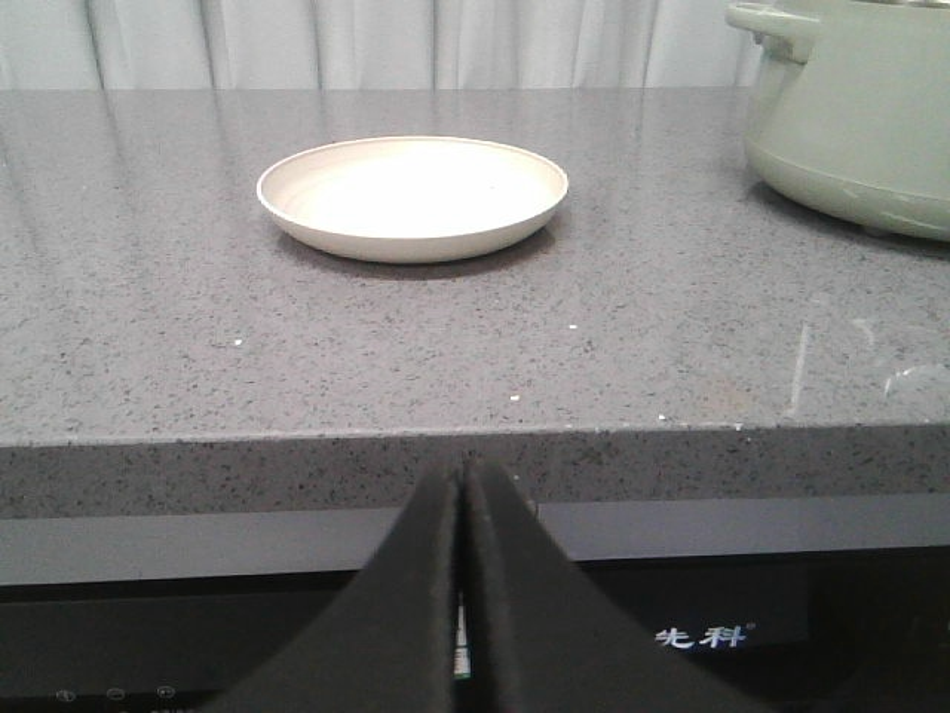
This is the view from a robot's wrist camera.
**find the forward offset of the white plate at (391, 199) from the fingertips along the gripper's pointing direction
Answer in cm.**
40.0 centimeters in the pointing direction.

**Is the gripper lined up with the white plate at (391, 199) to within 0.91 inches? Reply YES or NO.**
NO

